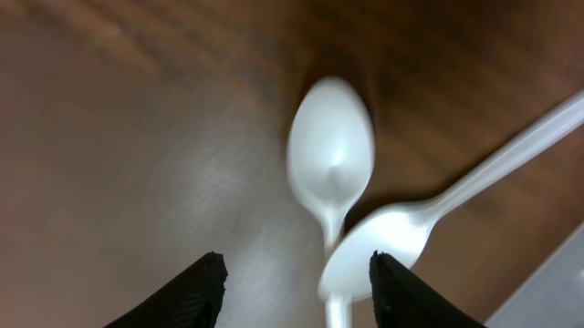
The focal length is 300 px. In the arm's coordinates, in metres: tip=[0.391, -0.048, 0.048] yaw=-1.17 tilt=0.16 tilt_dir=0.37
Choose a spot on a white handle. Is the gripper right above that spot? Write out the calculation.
White handle: at (558, 123)
Where the gripper would land: (292, 197)
Offset right in the image ≈ 0.123 m
Offset up in the image ≈ 0.040 m
Image right, in the arm's axes = (cos(yaw), sin(yaw)) = (cos(-1.17), sin(-1.17)) = (0.390, -0.921)
Image up, in the arm's axes = (-sin(yaw), cos(yaw)) = (0.921, 0.390)
Move = offset right * image right + offset up * image up = 0.123 * (0.390, -0.921) + 0.040 * (0.921, 0.390) = (0.085, -0.098) m
Goal = tip + move = (0.391, -0.048) + (0.085, -0.098) = (0.476, -0.146) m
Distance to move = sqrt(0.085^2 + (-0.098)^2) = 0.130 m
Lined up (within 0.02 m)? 0.130 >= 0.02, so no
